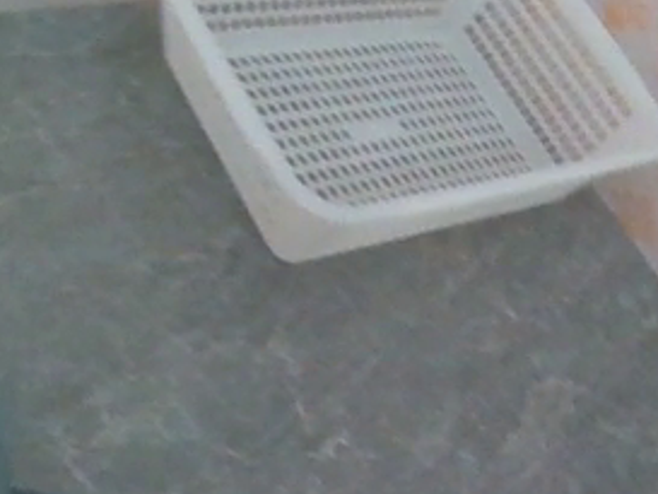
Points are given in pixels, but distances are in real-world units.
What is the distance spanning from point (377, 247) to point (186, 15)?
0.202 meters

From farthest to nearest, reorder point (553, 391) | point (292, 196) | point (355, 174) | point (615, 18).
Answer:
point (615, 18) > point (355, 174) > point (553, 391) > point (292, 196)

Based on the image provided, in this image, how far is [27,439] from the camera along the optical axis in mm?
503

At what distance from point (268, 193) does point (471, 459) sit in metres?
0.211

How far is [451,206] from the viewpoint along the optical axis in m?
0.578

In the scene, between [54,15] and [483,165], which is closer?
[54,15]

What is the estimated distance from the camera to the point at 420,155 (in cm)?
74.0

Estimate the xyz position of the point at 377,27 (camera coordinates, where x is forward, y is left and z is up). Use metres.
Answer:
(0.802, -0.041, 0.181)

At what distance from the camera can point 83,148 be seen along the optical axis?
629mm

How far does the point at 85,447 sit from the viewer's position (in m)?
0.511

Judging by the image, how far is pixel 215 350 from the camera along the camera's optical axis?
22.69 inches

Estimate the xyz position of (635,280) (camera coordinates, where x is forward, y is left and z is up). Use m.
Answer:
(0.755, -0.249, -0.027)

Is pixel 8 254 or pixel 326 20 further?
pixel 326 20

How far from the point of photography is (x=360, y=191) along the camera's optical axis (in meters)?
0.692

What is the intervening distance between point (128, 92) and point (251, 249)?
0.469ft

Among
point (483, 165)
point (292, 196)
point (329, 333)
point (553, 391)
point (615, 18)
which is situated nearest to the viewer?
point (292, 196)

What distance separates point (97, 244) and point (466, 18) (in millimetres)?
404

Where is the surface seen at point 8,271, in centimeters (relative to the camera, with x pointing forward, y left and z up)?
(55.8, 18.2, -1.5)

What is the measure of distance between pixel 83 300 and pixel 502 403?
28.0cm

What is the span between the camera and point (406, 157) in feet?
2.401

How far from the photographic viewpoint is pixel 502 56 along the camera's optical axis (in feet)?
2.654

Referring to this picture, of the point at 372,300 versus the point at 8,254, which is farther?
the point at 372,300

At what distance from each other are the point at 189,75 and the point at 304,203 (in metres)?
0.176
